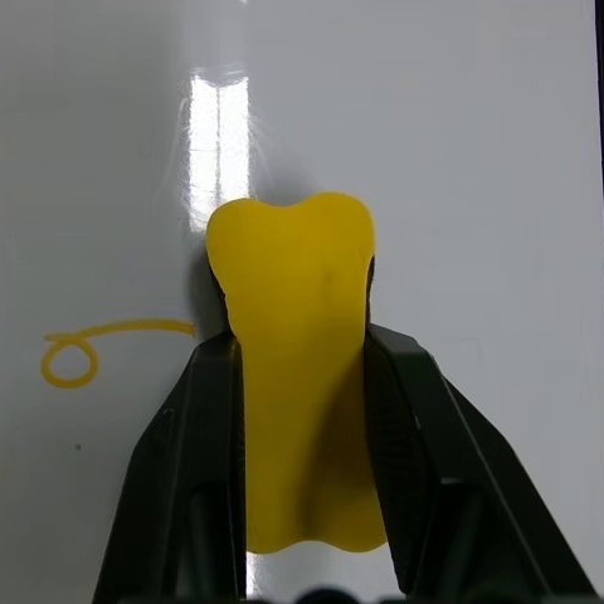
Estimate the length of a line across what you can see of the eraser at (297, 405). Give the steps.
Real span ≈ 6.2 cm
Opposite edges: (289, 205), (303, 541)
Span in pixels = √((303 - 289)² + (541 - 205)²) = 336 px
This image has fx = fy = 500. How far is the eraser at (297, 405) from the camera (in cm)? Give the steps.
Depth = focal length · real span / span in pixels = 500 · 6.2 / 336 = 9.2 cm
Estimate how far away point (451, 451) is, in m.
0.065
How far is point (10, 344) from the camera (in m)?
0.106
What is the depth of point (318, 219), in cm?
9.3
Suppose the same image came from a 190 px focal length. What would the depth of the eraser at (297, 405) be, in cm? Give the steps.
Depth = focal length · real span / span in pixels = 190 · 6.2 / 336 = 3.5 cm
